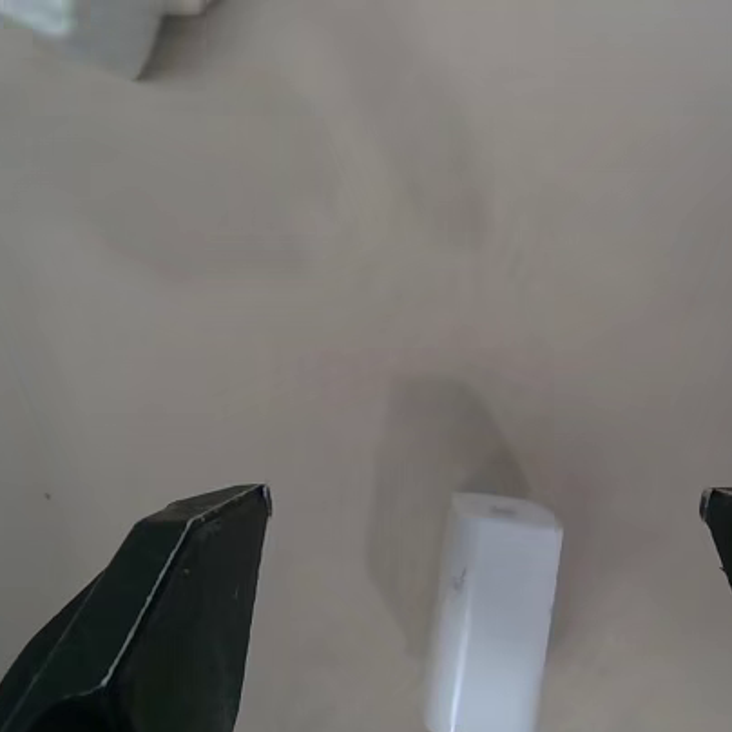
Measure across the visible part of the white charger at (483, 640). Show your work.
Real size ≈ 2.3 cm
Edge pixels: (433, 634), (547, 649)
Size in the image = √((547 - 433)² + (649 - 634)²) = 115 px
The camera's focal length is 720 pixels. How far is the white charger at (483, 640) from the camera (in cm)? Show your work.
Distance from the camera = focal length · real size / size in the image = 720 · 2.3 / 115 = 14.4 cm
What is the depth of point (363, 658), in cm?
16.5
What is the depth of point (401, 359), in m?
0.17
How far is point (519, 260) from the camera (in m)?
0.17
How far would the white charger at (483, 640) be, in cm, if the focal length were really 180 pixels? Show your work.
Distance from the camera = focal length · real size / size in the image = 180 · 2.3 / 115 = 3.6 cm
